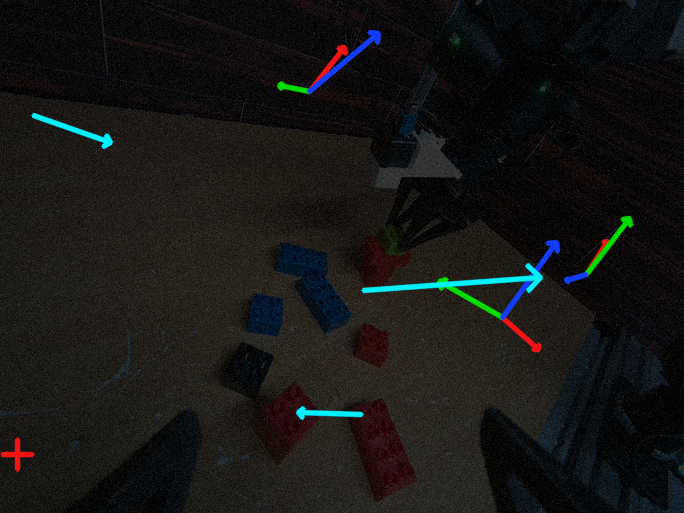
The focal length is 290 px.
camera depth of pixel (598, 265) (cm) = 63.5
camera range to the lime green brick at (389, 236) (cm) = 35.2
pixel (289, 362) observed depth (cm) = 27.3
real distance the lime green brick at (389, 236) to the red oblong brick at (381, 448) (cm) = 20.7
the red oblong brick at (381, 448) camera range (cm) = 23.4
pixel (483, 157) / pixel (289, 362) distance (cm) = 26.0
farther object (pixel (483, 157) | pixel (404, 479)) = pixel (483, 157)
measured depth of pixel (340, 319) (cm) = 30.8
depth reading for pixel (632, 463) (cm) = 34.7
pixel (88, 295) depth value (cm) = 23.8
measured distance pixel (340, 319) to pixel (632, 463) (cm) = 37.9
